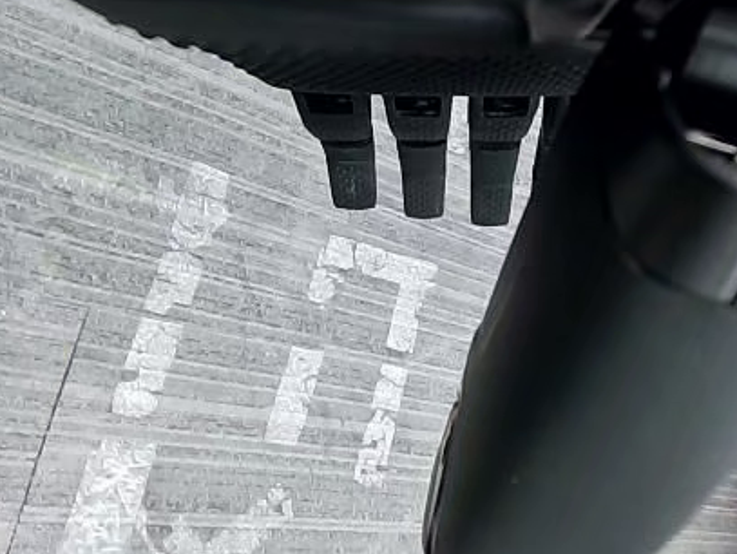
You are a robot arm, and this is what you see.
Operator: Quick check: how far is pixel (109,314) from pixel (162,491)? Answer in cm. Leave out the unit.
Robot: 18.4
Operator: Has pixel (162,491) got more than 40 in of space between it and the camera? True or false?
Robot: False.
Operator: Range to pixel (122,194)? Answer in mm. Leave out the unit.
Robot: 594
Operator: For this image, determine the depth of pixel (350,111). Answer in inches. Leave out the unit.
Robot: 4.8
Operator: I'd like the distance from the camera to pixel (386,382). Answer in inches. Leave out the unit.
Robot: 27.7
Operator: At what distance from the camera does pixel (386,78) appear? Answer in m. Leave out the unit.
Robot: 0.071
